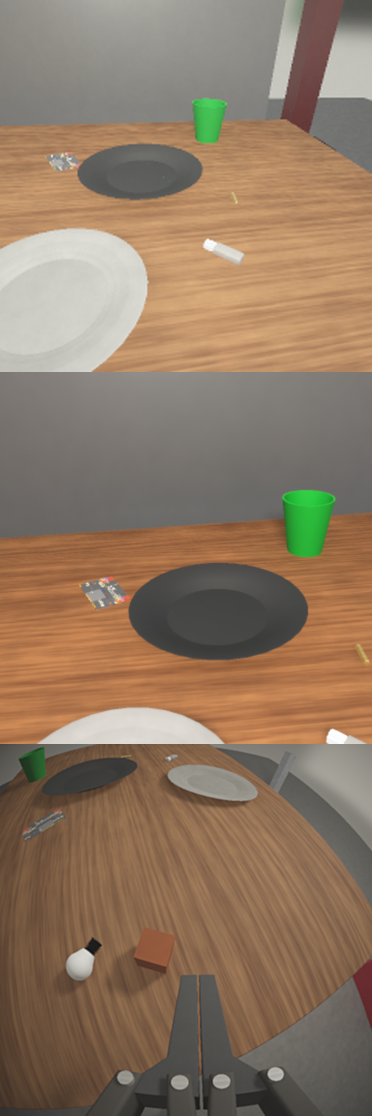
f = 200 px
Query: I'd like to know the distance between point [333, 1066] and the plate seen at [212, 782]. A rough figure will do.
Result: 178 centimeters
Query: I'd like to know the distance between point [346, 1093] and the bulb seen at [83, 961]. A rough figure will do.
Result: 196 centimeters
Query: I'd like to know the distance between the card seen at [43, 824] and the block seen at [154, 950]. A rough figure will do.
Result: 33 centimeters
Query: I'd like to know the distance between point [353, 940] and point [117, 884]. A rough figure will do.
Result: 36 centimeters
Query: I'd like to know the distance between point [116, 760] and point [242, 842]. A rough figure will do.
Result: 44 centimeters
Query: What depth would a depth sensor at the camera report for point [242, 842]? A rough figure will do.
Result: 28 centimeters
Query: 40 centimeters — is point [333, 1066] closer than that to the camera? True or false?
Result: False
